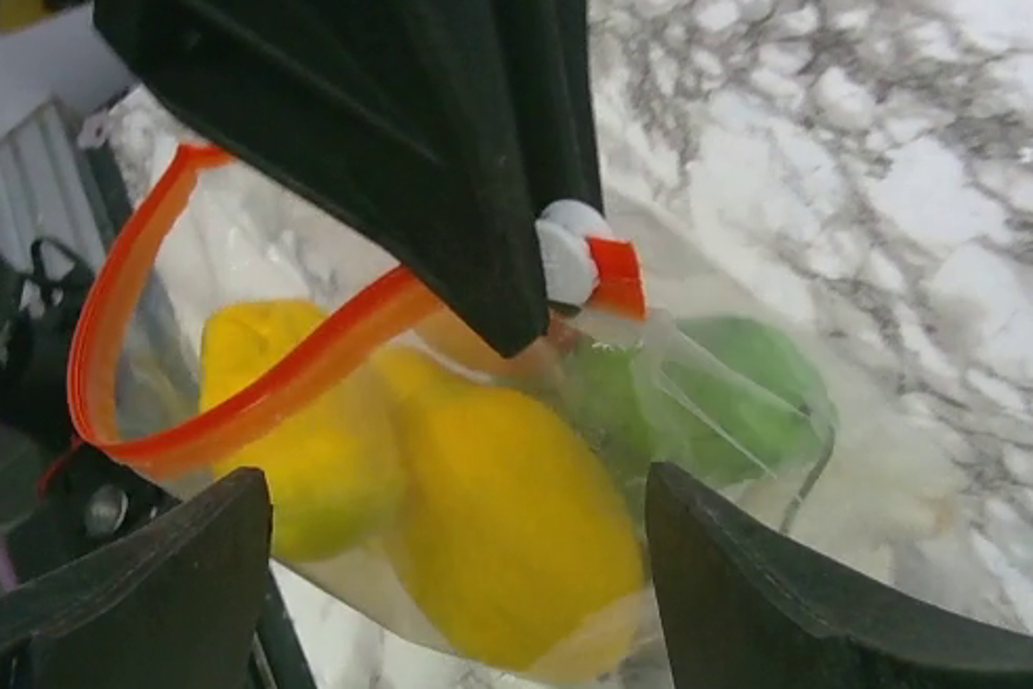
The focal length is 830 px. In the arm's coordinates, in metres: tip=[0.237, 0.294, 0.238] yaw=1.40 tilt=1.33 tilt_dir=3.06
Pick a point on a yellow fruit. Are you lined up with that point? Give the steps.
Yellow fruit: at (330, 469)
Spot straight below the gripper: (555, 555)
Error right in the picture ~ -0.038 m
Error up in the picture ~ 0.013 m
Picture right, in the arm's axes = (cos(yaw), sin(yaw)) = (cos(1.40), sin(1.40)) = (0.170, 0.985)
Picture up, in the arm's axes = (-sin(yaw), cos(yaw)) = (-0.985, 0.170)
Move = error right * picture right + error up * picture up = -0.038 * (0.170, 0.985) + 0.013 * (-0.985, 0.170) = (-0.019, -0.035) m
Target = tip + move = (0.237, 0.294) + (-0.019, -0.035) = (0.218, 0.259) m
Distance to move = sqrt((-0.019)**2 + (-0.035)**2) = 0.040 m
Lined up (within 0.02 m)? 0.040 >= 0.02, so no
